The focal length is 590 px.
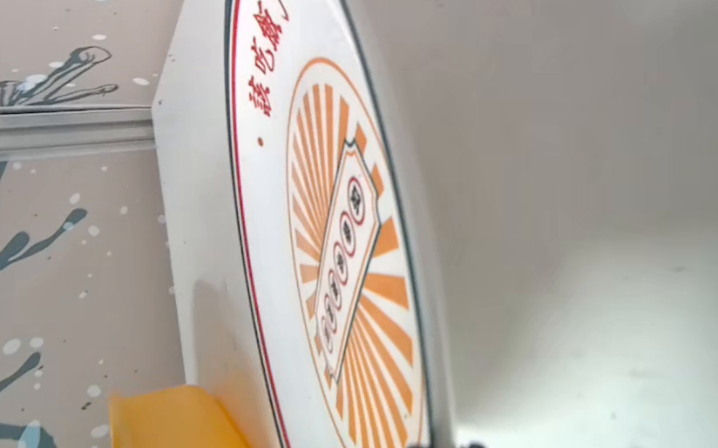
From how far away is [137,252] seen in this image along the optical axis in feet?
2.37

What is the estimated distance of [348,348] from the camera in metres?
0.18

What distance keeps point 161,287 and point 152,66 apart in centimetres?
24.3

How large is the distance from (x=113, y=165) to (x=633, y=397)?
0.70 meters

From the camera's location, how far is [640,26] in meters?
0.10

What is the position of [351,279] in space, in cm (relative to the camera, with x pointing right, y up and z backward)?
(-0.1, -1.4, -17.0)

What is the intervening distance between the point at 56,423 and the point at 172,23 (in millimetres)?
400

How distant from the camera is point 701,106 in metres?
0.10

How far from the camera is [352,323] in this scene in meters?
0.17

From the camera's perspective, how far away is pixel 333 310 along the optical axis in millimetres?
185

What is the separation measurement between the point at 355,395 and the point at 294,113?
0.271 ft

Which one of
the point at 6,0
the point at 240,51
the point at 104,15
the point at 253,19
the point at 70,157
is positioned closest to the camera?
the point at 253,19

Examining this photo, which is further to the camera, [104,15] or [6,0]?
[104,15]

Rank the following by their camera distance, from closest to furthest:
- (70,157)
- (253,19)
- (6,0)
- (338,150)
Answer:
(338,150)
(253,19)
(6,0)
(70,157)

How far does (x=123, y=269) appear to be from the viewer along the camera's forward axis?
717mm

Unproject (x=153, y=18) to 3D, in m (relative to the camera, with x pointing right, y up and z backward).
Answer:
(-0.176, 0.171, -0.527)

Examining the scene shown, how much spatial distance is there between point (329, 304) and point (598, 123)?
0.334 feet

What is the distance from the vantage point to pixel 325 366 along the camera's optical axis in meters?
0.20

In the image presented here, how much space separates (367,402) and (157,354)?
0.59 metres

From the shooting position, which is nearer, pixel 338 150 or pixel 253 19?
pixel 338 150

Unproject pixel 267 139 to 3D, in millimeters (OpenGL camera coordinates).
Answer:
(-31, 30, -217)

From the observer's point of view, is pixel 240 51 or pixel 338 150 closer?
pixel 338 150

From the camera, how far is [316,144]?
0.18 m
